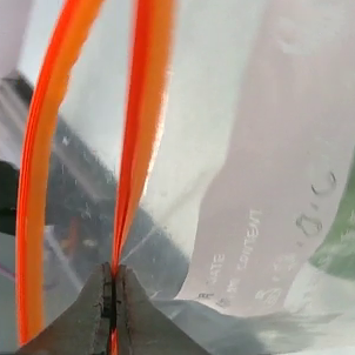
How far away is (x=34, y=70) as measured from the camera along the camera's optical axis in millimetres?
728

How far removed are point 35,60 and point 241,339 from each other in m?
0.542

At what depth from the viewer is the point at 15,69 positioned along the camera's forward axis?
803mm

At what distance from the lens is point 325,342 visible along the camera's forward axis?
365mm

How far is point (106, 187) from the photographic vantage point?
1.914 ft

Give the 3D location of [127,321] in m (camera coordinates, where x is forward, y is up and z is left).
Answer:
(0.093, -0.030, 0.010)

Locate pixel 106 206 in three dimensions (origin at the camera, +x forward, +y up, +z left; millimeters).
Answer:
(583, -37, 91)

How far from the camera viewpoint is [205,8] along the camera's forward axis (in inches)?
15.91

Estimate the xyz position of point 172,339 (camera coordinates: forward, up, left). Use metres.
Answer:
(0.084, -0.030, 0.001)

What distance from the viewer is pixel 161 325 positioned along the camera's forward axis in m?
0.092

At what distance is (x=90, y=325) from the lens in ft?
0.293

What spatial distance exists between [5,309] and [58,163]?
0.338 meters

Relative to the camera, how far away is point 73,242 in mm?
623

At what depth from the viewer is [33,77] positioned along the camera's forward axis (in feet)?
2.401
